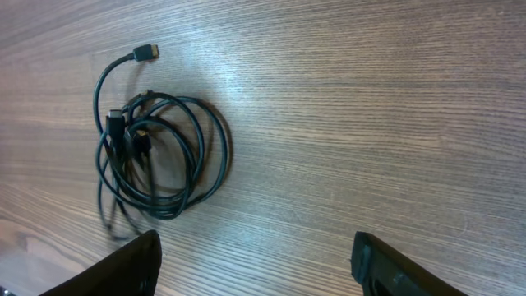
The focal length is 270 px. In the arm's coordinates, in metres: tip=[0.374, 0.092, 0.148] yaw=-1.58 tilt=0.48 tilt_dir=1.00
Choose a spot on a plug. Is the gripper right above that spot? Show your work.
Plug: pixel (146, 52)
Spot straight below the gripper: (332, 157)
Error right in the image ≈ -0.215 m
Error up in the image ≈ 0.103 m
Image right, in the arm's axes = (cos(yaw), sin(yaw)) = (cos(-1.58), sin(-1.58)) = (-0.009, -1.000)
Image up, in the arm's axes = (-sin(yaw), cos(yaw)) = (1.000, -0.009)
Move = error right * image right + error up * image up = -0.215 * (-0.009, -1.000) + 0.103 * (1.000, -0.009) = (0.105, 0.214) m
Goal = tip + move = (0.374, 0.092) + (0.105, 0.214) = (0.479, 0.306) m
Distance to move = sqrt(0.105^2 + 0.214^2) = 0.238 m
Lined up (within 0.02 m)? 0.238 >= 0.02, so no
